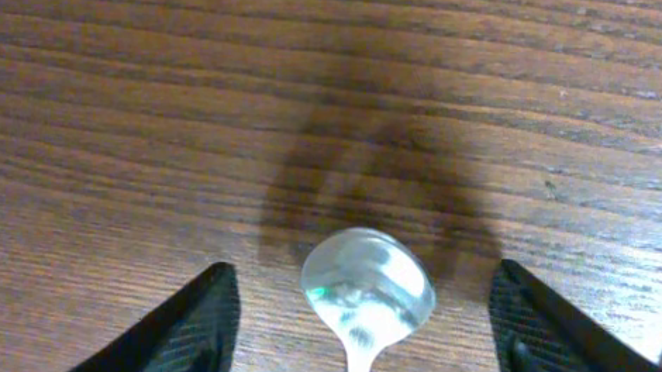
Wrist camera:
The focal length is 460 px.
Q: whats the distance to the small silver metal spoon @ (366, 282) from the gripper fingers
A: roughly 0.4 inches
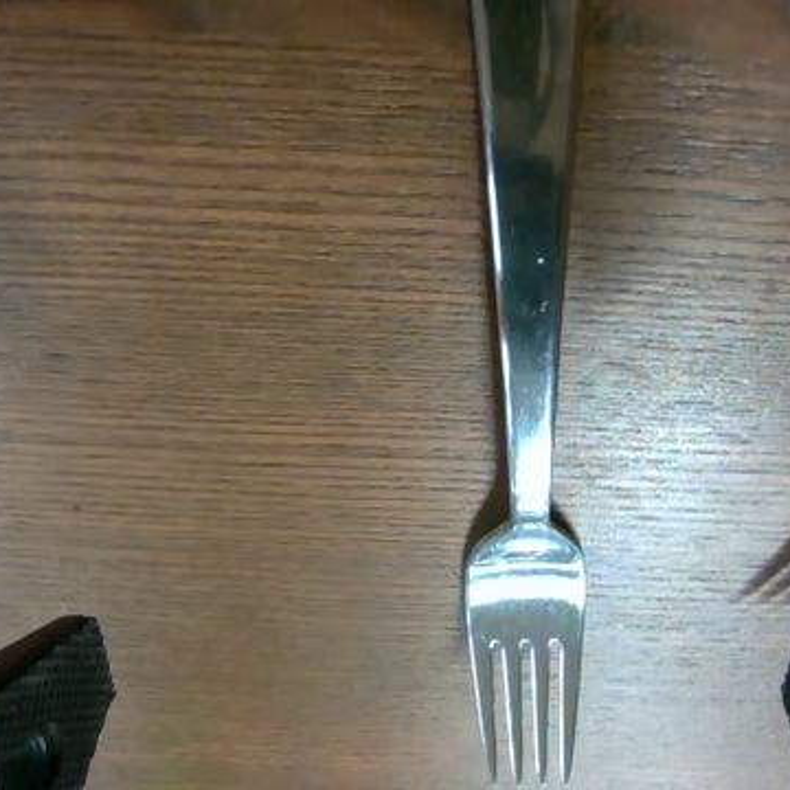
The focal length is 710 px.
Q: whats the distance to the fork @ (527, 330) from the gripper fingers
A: roughly 2.2 inches
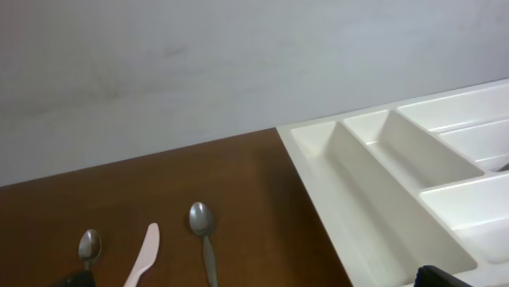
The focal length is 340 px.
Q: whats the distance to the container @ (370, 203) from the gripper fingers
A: roughly 12.9 inches
